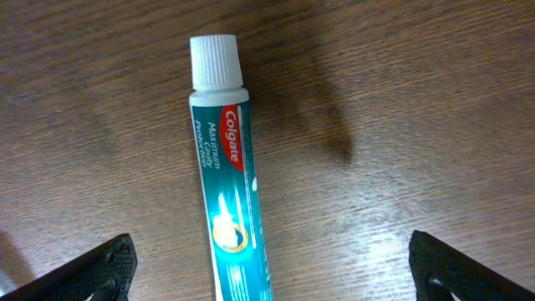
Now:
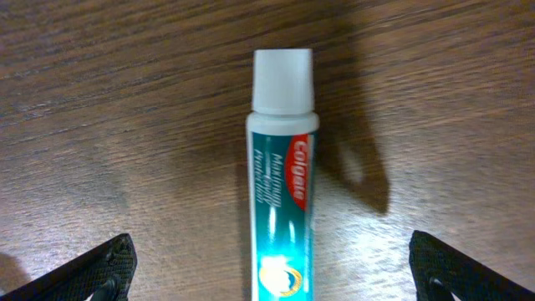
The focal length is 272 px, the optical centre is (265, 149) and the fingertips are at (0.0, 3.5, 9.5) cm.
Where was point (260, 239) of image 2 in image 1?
[208, 200]
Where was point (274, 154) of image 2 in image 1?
[209, 122]
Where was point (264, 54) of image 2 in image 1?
[197, 41]
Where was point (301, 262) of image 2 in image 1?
[244, 218]
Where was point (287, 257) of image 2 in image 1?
[232, 214]
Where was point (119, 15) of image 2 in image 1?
[82, 15]
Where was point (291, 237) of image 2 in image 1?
[236, 196]
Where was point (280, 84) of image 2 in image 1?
[210, 64]
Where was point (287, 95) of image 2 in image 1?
[217, 73]
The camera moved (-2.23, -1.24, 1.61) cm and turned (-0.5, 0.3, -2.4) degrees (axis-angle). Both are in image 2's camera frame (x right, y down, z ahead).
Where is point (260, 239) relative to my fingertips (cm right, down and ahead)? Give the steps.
Match in image 1: (208, 200)
Lens distortion: small
With the camera's turn undone = (208, 200) rotated by (0.5, -0.3, 2.4) degrees = (205, 195)
Disparity in x = 205 - 260 = -55 px
Pixels from centre = 205 - 265 = -60 px
Depth = (focal length * move right - pixels from centre * move ahead) / disparity = (272 * (-2.23) - (-60) * 1.61) / (-55) = (-606.56 - (-96.6)) / (-55) = -509.96 / (-55) = 9.3 cm
Right of the camera = (x - centre x) * depth / focal length = (260 - 265) * 9.3 / 272 = -0.2 cm
Down from the camera = (y - centre y) * depth / focal length = (239 - 149) * 9.3 / 272 = 3.1 cm
From the fingertips = (right, down, depth) - fingertips = (-0.2, 3.1, 9.3) - (0.0, 3.5, 9.5) = (-0.2, -0.4, -0.2) cm
Would the fingertips close on that exact spot? yes
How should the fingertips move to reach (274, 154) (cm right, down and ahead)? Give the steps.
Match in image 1: (209, 122)
Lens distortion: small
With the camera's turn undone = (209, 122) rotated by (0.5, -0.3, 2.4) degrees = (209, 117)
Disparity in x = 209 - 274 = -65 px
Pixels from centre = 209 - 265 = -56 px
Depth = (focal length * move right - pixels from centre * move ahead) / disparity = (272 * (-2.23) - (-56) * 1.61) / (-65) = (-606.56 - (-90.16)) / (-65) = -516.4 / (-65) = 7.9 cm
Right of the camera = (x - centre x) * depth / focal length = (274 - 265) * 7.9 / 272 = 0.3 cm
Down from the camera = (y - centre y) * depth / focal length = (154 - 149) * 7.9 / 272 = 0.1 cm
From the fingertips = (right, down, depth) - fingertips = (0.3, 0.1, 7.9) - (0.0, 3.5, 9.5) = (0.3, -3.4, -1.6) cm
Would the fingertips close on that exact spot? no
